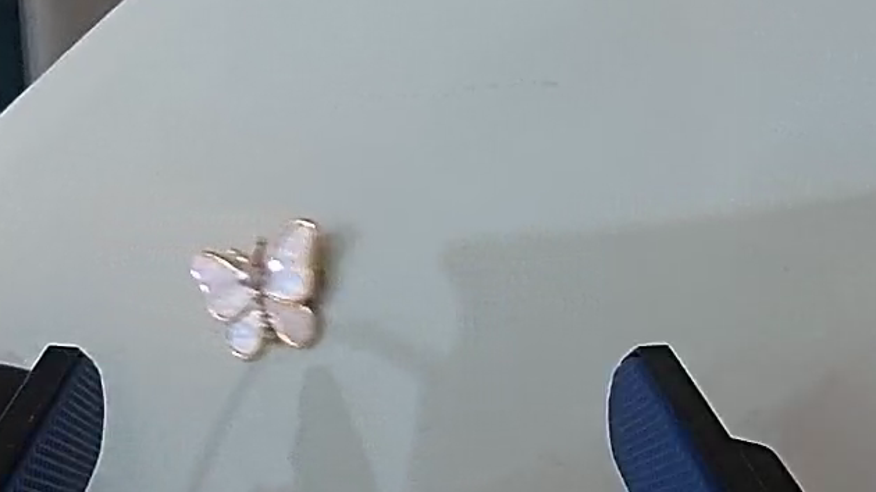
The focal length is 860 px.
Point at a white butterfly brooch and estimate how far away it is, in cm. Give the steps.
Pixel: (262, 298)
Endpoints: (253, 248), (285, 345)
Span in pixels = √((285 − 253)² + (345 − 248)²) = 102 px
True span ≈ 2.6 cm
Distance = focal length × true span ÷ span in pixels = 860 × 2.6 ÷ 102 = 21.9 cm
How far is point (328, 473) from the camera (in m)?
0.185
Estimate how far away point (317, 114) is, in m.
0.220
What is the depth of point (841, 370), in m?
0.128
